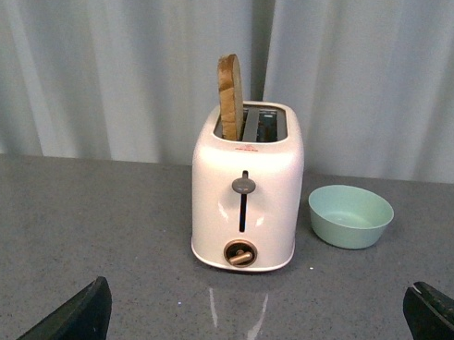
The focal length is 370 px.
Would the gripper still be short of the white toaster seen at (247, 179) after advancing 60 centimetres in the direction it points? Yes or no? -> No.
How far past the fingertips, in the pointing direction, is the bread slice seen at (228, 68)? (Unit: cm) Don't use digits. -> Thirty-six centimetres.
